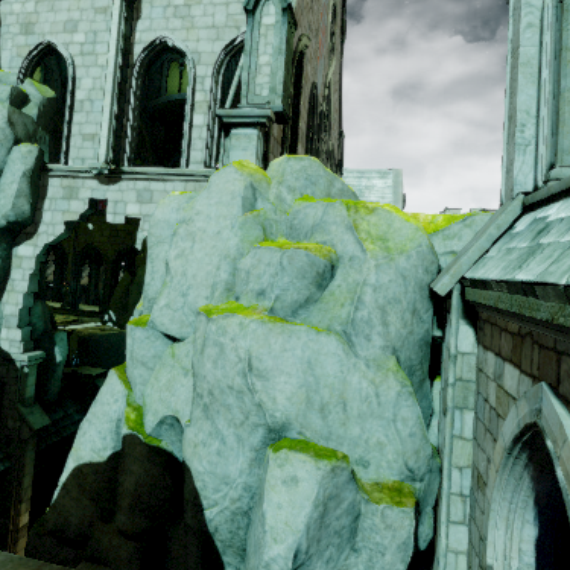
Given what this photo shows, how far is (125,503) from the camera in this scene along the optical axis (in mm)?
9197

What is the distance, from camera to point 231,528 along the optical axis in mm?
7686

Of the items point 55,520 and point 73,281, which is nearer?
point 55,520

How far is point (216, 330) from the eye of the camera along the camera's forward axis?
7587 mm

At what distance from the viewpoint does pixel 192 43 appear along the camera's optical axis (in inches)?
602

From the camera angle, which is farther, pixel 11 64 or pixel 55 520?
pixel 11 64

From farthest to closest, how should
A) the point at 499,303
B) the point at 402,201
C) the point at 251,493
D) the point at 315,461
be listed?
the point at 402,201
the point at 251,493
the point at 315,461
the point at 499,303

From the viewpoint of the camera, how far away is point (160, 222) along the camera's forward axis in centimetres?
1026

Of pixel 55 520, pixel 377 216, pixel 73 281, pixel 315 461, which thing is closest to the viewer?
pixel 315 461

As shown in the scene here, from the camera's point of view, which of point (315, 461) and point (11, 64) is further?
point (11, 64)

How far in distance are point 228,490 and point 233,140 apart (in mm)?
6599

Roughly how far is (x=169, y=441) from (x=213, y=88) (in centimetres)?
1090

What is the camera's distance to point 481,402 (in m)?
6.95

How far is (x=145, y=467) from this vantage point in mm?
9110

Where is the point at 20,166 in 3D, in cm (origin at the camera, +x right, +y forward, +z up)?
(-877, 1516, 394)

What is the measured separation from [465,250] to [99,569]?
837 cm

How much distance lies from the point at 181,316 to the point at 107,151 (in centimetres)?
861

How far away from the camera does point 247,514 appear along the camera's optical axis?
295 inches

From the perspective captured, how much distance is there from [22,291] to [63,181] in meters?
4.02

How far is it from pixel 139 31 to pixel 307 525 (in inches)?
621

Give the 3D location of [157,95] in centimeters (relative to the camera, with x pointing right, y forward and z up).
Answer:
(-810, 2902, 1203)

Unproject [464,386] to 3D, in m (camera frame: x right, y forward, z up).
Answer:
(2.53, 7.36, -1.40)

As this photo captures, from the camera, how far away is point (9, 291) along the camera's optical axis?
16.3m
